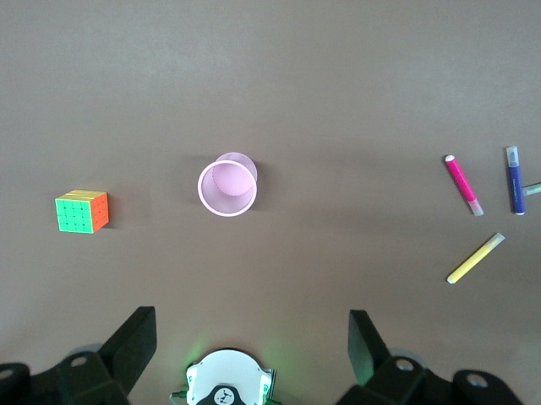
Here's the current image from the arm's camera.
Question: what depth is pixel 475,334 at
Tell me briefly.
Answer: The range from the camera to pixel 475,334 is 68.8 centimeters.

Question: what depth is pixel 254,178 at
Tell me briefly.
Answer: The range from the camera to pixel 254,178 is 49.4 centimeters.

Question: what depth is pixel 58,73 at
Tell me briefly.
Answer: The range from the camera to pixel 58,73 is 54.1 centimeters.

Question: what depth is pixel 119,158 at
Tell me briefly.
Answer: The range from the camera to pixel 119,158 is 58.4 centimeters.

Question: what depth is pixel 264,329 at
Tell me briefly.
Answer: The range from the camera to pixel 264,329 is 69.0 centimeters.

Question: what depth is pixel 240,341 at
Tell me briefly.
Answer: The range from the camera to pixel 240,341 is 70.1 centimeters.

